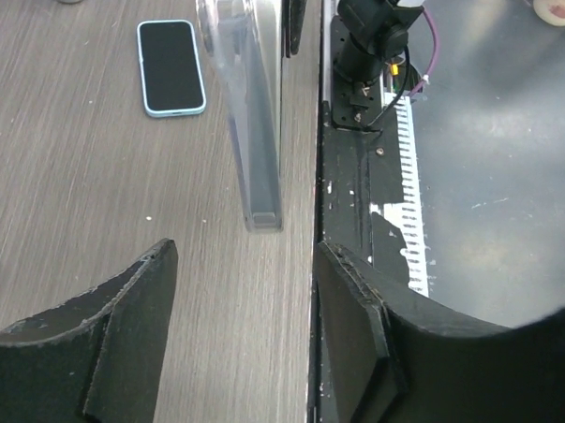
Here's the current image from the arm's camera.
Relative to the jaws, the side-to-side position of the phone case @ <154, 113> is 13 centimetres to the left.
